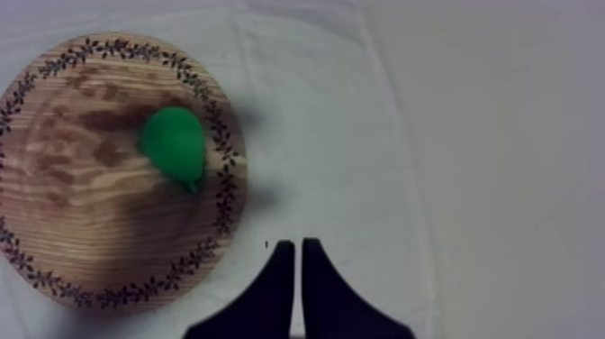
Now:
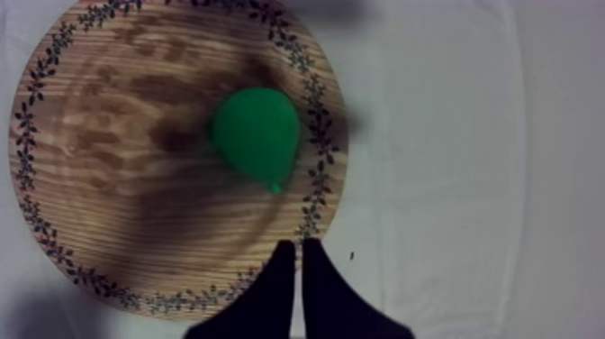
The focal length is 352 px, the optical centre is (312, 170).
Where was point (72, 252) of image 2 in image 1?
[32, 258]
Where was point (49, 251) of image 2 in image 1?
[12, 259]
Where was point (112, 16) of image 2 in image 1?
[63, 68]
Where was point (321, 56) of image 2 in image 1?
[217, 86]
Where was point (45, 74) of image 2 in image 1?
[12, 111]
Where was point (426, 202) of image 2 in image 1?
[320, 193]
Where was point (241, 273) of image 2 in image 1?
[174, 264]
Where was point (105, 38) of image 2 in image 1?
[59, 84]
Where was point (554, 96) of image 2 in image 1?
[417, 92]
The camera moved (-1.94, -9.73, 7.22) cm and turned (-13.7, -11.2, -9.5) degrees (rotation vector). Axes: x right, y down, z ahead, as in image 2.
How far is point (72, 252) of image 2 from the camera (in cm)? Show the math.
In image 1: (32, 258)
Lens distortion: too large to triangulate
Estimated depth ≈ 25.3 cm
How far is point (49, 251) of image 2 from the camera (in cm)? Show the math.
In image 1: (12, 259)
Lens distortion: too large to triangulate
Estimated depth ≈ 24.5 cm
